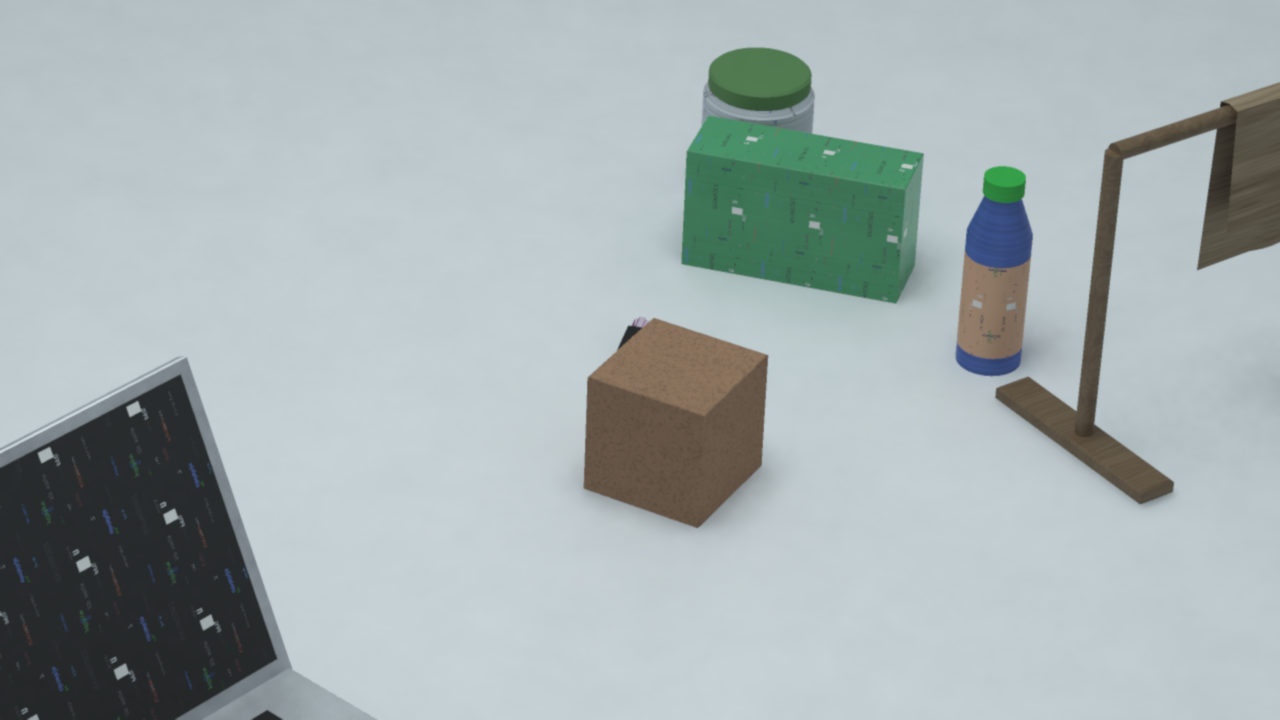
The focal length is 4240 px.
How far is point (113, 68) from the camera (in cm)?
341.4
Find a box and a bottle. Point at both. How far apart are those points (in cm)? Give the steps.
Box: pixel (675, 422), depth ~ 285.4 cm
Bottle: pixel (995, 277), depth ~ 302.3 cm
Offset in the image plane ~ 25.0 cm
Depth offset = 302.3 - 285.4 = 16.9 cm
Total distance = sqrt(offset in the image plane**2 + depth offset**2) = sqrt(25.0**2 + 16.9**2) = 30.2 cm
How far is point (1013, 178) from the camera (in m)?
3.004
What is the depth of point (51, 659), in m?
2.588
